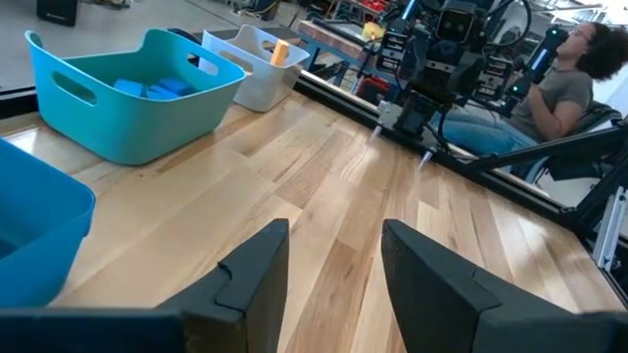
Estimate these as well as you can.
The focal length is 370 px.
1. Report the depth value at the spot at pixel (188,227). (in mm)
About 307 mm.
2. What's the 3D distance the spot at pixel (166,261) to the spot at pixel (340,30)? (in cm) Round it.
About 179 cm.
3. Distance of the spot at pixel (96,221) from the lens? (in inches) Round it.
About 11 in.
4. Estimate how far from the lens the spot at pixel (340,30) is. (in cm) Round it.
About 185 cm.
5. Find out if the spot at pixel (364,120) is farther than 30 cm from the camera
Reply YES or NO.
YES.
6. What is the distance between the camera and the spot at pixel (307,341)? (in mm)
About 261 mm.
